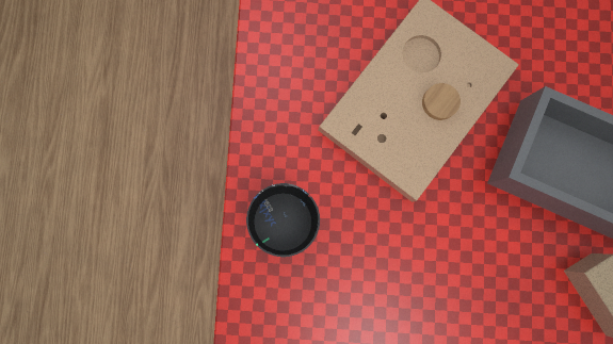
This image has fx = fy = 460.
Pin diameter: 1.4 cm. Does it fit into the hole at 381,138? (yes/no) No
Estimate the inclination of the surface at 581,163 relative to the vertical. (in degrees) 90 deg
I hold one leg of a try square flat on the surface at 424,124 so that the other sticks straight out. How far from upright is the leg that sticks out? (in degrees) 0 deg
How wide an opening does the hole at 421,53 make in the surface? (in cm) 4.2 cm
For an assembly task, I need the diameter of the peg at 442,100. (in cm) 3.8 cm
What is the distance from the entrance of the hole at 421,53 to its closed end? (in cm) 0.7 cm
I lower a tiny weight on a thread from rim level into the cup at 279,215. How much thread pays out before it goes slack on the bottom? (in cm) 4.9 cm
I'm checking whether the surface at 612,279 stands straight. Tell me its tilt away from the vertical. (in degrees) 90 deg
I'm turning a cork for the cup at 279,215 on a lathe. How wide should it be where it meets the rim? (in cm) 6.7 cm
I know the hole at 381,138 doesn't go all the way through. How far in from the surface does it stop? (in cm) 0.9 cm
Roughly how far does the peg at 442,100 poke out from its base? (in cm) 0.8 cm
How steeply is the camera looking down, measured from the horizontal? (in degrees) 81 deg
